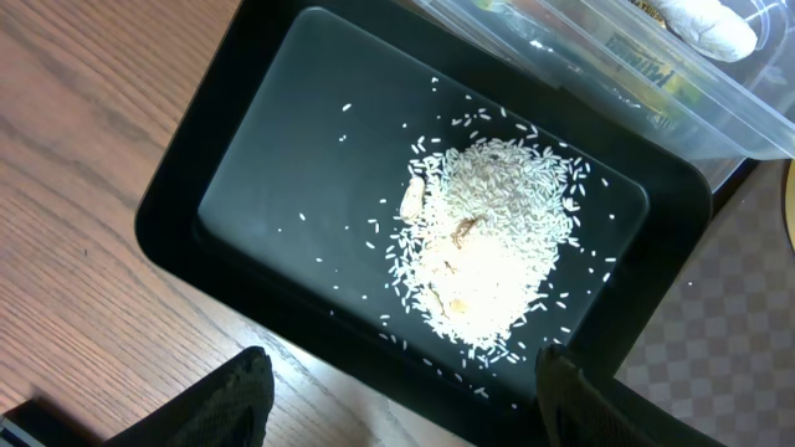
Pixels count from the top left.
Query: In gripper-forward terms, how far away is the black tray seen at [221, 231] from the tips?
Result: Ignoring sideways offset, the black tray seen at [221, 231] is ahead of the fingertips along the tool axis by 16.0cm.
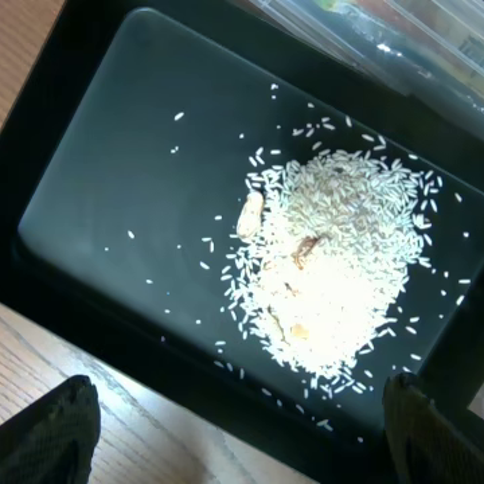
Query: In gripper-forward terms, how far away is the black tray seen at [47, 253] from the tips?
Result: Ignoring sideways offset, the black tray seen at [47, 253] is ahead of the fingertips along the tool axis by 15.9cm.
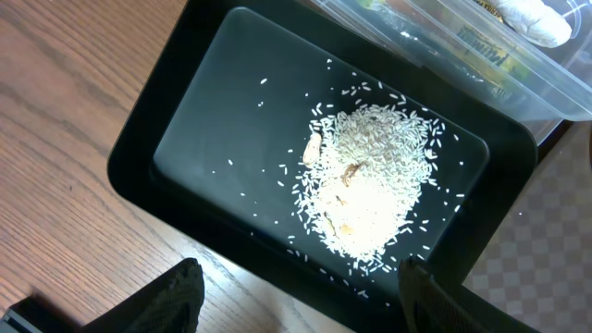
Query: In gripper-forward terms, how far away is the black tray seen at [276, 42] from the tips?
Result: Ignoring sideways offset, the black tray seen at [276, 42] is ahead of the fingertips along the tool axis by 19.8cm.
